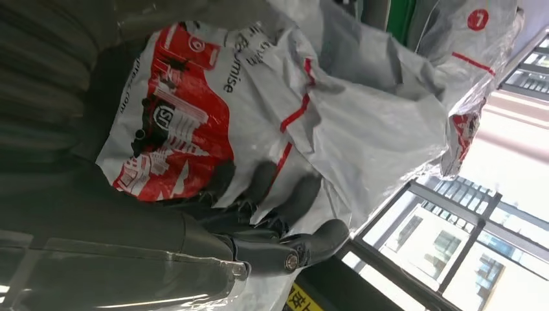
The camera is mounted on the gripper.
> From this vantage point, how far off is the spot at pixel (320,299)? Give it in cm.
29.1cm or so.
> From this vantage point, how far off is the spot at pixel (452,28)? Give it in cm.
27.9cm or so.
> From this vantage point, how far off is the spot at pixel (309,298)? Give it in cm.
29.3cm or so.
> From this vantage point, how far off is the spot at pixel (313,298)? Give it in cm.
29.2cm or so.
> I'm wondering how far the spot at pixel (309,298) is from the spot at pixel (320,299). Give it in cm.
Close to 1.1cm.
